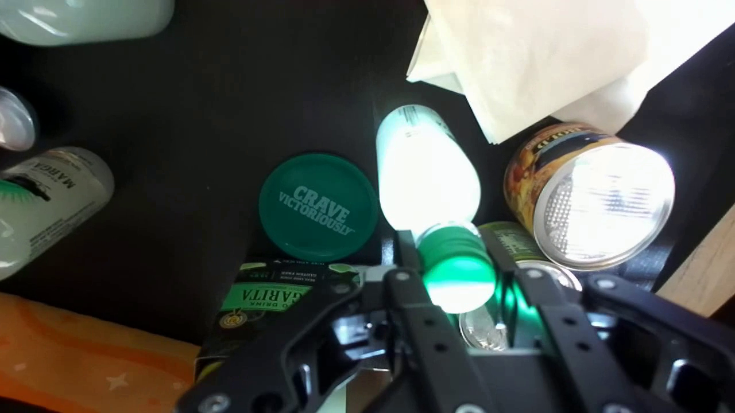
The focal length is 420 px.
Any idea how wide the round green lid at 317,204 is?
3.4 inches
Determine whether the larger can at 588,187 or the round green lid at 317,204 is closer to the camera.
The larger can
